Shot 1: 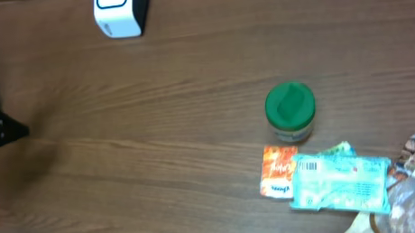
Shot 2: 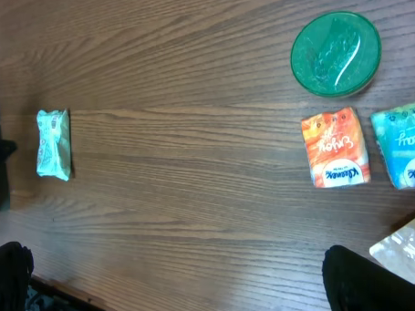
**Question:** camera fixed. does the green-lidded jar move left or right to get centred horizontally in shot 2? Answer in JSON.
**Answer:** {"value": "left"}

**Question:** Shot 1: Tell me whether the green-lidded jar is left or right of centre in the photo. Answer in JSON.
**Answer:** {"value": "right"}

